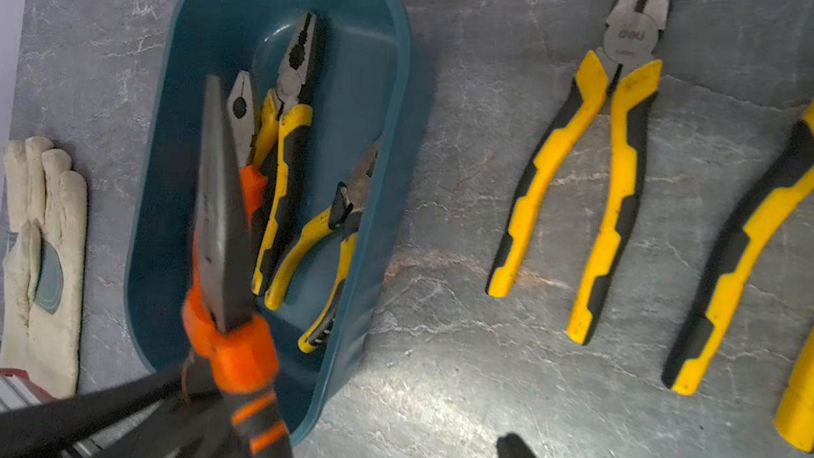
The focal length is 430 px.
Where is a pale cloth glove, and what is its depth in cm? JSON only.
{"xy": [44, 261], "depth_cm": 45.1}
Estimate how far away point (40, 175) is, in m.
0.440
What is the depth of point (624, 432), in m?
0.209
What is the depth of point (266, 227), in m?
0.295
